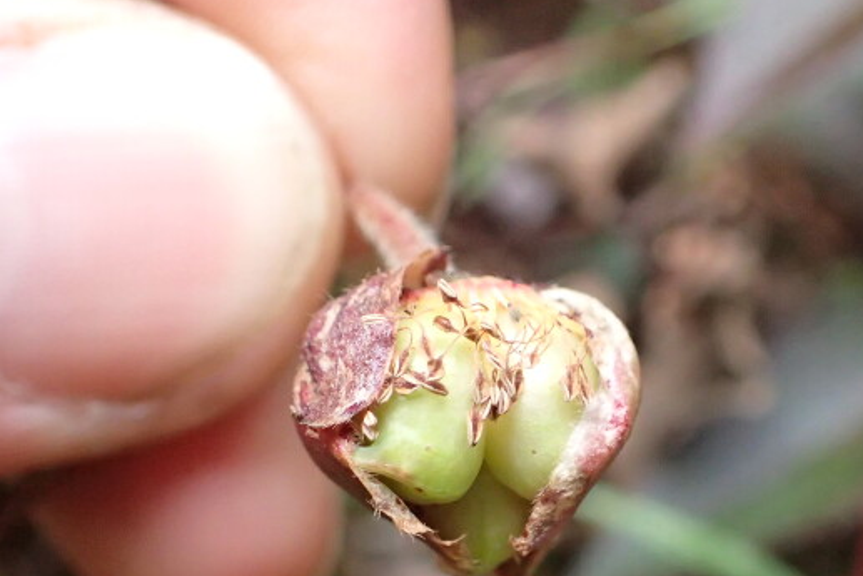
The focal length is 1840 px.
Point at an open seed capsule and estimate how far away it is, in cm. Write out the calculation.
Position in the image: (464, 399)
Endpoints: (344, 294), (576, 503)
Size in the image = √((576 − 344)² + (503 − 294)²) = 312 px
True size ≈ 1.3 cm
Depth = focal length × true size ÷ size in the image = 1840 × 1.3 ÷ 312 = 7.7 cm
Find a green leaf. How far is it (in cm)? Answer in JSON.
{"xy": [815, 438], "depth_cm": 12.5}
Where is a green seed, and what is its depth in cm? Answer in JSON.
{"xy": [428, 431], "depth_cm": 7.4}
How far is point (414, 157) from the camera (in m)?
0.109
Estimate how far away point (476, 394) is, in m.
0.075
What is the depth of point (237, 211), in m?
0.098
